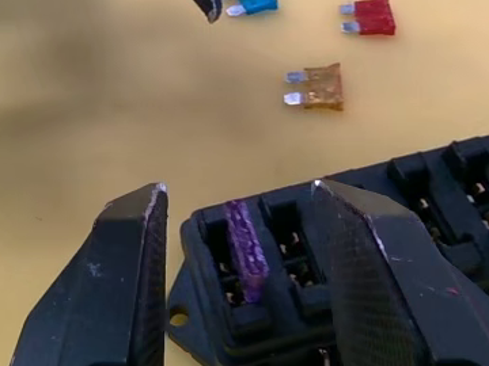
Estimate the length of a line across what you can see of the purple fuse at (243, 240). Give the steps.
Real size: about 2.2 cm
Edges: (232, 202), (260, 294)
Size in the image = sqrt((260 - 232)^2 + (294 - 202)^2) = 96 px
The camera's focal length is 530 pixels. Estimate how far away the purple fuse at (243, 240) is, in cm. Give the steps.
Depth = focal length * real size / size in the image = 530 * 2.2 / 96 = 12.1 cm
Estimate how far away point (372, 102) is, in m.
0.167
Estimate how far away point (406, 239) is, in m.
0.073
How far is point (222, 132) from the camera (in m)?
0.166
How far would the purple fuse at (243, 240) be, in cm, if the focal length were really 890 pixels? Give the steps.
Depth = focal length * real size / size in the image = 890 * 2.2 / 96 = 20.4 cm
